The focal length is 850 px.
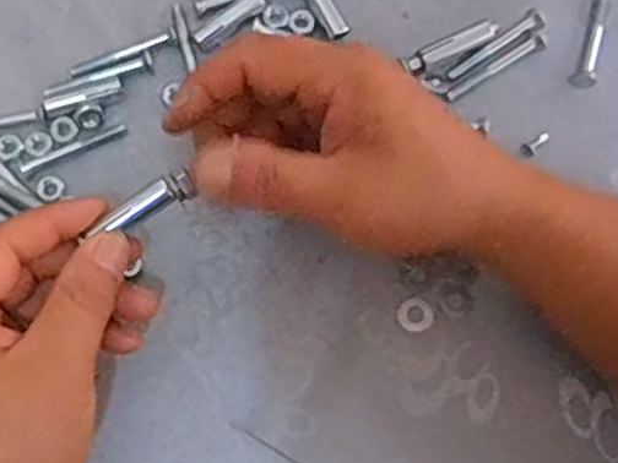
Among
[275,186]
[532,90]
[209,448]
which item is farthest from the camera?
[532,90]

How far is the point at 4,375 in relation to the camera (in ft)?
0.96

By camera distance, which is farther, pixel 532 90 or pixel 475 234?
pixel 532 90

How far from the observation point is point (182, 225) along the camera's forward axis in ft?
1.35

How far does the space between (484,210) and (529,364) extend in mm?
108

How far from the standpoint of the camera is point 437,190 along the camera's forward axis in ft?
1.07

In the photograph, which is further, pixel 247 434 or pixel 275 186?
pixel 247 434

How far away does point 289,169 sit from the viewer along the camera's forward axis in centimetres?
32.1

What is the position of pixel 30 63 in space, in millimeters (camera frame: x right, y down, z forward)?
(-141, -85, 423)

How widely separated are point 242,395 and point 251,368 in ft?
0.04

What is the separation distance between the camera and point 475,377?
15.90 inches

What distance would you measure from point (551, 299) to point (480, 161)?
0.07 meters

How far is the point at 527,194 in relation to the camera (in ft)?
1.12

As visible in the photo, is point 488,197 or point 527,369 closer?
point 488,197

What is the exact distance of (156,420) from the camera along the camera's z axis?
1.270ft

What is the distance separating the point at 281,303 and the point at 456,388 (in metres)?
0.09

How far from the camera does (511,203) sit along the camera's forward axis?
33.8 centimetres

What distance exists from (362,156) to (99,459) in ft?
0.61

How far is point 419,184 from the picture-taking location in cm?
32.5

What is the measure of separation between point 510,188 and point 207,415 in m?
0.17

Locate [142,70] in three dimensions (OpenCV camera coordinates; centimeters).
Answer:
(-8.3, -8.0, 42.4)

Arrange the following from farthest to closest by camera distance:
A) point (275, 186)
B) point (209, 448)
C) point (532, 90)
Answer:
point (532, 90), point (209, 448), point (275, 186)

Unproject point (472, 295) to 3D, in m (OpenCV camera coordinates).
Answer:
(0.076, 0.031, 0.410)
